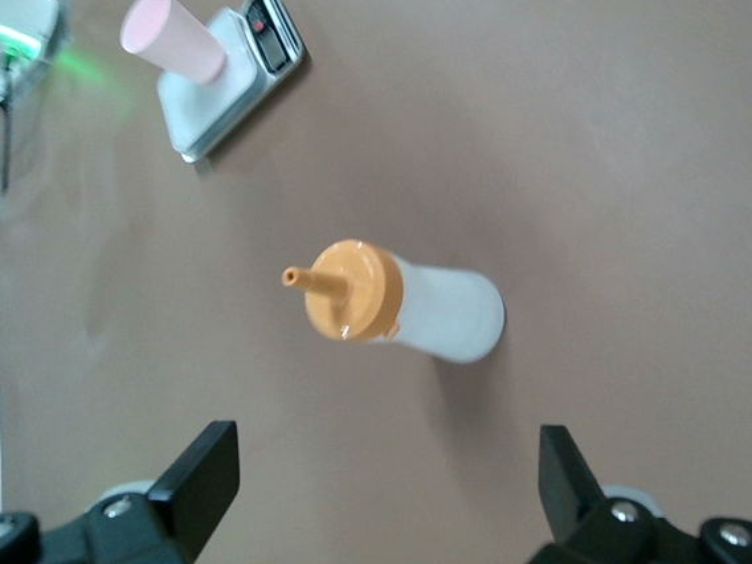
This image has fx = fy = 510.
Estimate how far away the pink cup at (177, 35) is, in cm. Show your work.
Physical size ~ 6.5 cm
Opposite edges: (153, 63), (194, 17)
Size in pixels = sqrt((194 - 153)**2 + (63 - 17)**2) = 62 px
Distance = focal length * physical size / size in pixels = 510 * 6.5 / 62 = 53.5 cm
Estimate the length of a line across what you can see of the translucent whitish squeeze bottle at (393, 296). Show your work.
Physical size ~ 4.7 cm
Opposite edges: (383, 340), (403, 259)
Size in pixels = sqrt((403 - 383)**2 + (340 - 259)**2) = 83 px
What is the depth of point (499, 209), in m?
0.41
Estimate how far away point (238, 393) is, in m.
0.50
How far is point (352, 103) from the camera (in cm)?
52.5
